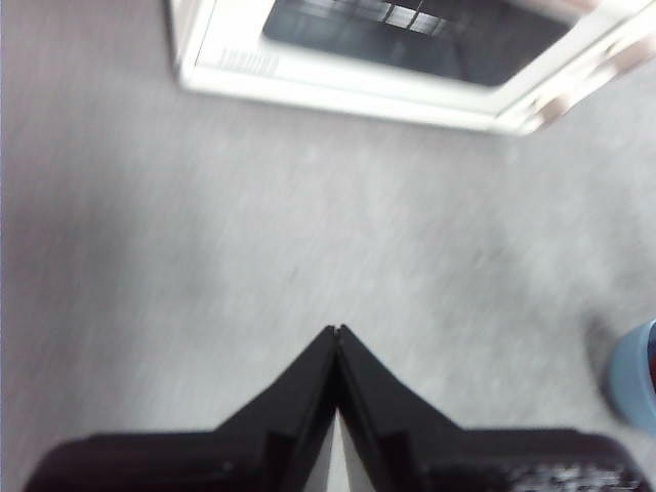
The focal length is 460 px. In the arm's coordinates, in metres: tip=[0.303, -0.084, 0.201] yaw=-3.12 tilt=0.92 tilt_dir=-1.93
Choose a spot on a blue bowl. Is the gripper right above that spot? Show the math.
Blue bowl: pixel (631, 392)
Spot straight below the gripper: (200, 419)
Gap right in the picture ≈ 0.378 m
Gap up in the picture ≈ 0.039 m
Picture right, in the arm's axes = (cos(yaw), sin(yaw)) = (cos(-3.12), sin(-3.12)) = (-1.000, -0.022)
Picture up, in the arm's axes = (-sin(yaw), cos(yaw)) = (0.022, -1.000)
Move = gap right × picture right + gap up × picture up = 0.378 × (-1.000, -0.022) + 0.039 × (0.022, -1.000) = (-0.377, -0.047) m
Goal = tip + move = (0.303, -0.084) + (-0.377, -0.047) = (-0.074, -0.131) m
Length of the move = √((-0.377)² + (-0.047)²) = 0.380 m
Lined up (within 0.02 m)? 0.380 ≥ 0.02, so no
